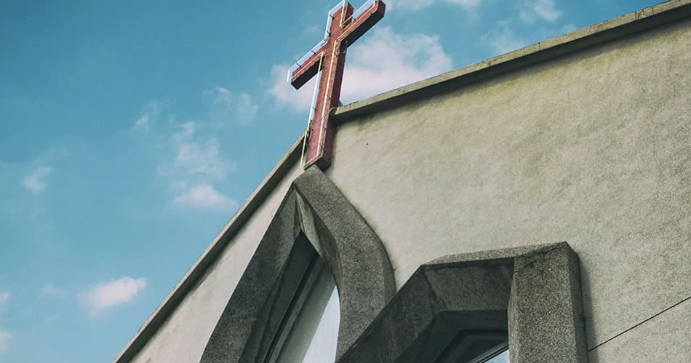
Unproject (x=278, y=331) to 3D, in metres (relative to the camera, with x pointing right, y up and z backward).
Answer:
(-0.74, -1.65, -9.89)

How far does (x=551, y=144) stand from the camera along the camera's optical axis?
7109mm

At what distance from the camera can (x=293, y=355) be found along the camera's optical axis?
31.0 ft

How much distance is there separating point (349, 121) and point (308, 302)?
225 centimetres

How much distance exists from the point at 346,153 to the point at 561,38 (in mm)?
3244

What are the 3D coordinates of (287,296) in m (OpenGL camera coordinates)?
(-0.64, -1.28, -9.94)

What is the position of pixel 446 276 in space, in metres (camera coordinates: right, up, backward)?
(0.78, -0.74, -6.92)

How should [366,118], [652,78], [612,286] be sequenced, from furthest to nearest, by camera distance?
1. [366,118]
2. [652,78]
3. [612,286]

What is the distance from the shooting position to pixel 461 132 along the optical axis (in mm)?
8352

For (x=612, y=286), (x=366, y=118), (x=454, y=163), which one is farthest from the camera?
(x=366, y=118)

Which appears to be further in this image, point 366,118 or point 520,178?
point 366,118

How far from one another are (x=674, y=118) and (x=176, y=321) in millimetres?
7231

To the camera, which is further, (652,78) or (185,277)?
(185,277)

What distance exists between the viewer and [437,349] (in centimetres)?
726

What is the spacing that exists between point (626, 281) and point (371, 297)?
8.76 feet

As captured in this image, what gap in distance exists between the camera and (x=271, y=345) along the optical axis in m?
9.81

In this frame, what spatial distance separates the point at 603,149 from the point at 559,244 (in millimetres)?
919

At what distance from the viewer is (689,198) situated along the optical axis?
5.66 meters

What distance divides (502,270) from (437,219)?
1.46m

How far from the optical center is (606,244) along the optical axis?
5.96 meters

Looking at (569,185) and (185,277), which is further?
(185,277)

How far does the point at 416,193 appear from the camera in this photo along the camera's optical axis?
8.42 meters

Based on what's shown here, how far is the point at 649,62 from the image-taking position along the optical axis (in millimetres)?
6838
